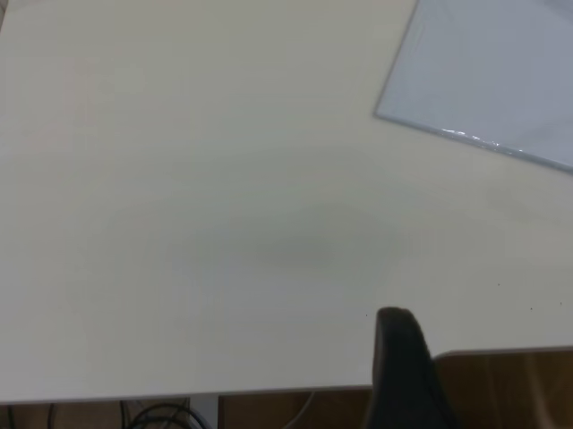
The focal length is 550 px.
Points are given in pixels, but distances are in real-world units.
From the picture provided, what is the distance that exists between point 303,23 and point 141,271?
32.8 cm

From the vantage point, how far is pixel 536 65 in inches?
22.83

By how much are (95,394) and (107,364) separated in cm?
2.5

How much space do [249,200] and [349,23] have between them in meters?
0.24

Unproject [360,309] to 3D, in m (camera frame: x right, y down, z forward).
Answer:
(0.058, 0.077, 0.472)

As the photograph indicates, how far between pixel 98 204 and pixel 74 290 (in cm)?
8.6

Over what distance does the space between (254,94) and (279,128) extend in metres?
0.05

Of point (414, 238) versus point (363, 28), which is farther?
point (363, 28)

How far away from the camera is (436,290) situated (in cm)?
47.9

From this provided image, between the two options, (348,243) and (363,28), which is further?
(363,28)

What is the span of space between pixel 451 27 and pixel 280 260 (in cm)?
32.9

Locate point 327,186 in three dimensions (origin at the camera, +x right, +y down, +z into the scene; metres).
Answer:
(0.033, -0.033, 0.525)

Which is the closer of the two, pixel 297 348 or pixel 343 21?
pixel 297 348

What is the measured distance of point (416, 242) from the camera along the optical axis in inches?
19.64

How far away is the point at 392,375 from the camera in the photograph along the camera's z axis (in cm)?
9.5

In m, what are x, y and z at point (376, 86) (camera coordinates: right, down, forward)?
(0.088, -0.142, 0.575)

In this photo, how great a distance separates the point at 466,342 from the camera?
46.0cm

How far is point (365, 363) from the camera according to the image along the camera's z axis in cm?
9.9

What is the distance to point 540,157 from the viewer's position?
0.53m

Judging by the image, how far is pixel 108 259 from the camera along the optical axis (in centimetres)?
49.5

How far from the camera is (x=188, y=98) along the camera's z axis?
57.1 centimetres
